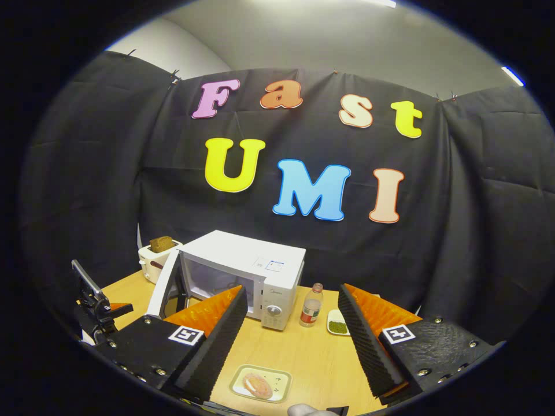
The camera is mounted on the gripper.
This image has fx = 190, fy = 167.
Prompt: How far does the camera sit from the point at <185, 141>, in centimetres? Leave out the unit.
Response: 91.6

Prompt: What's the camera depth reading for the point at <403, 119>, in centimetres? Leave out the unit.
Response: 75.0

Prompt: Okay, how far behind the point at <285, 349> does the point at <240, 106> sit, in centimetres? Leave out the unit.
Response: 48.2

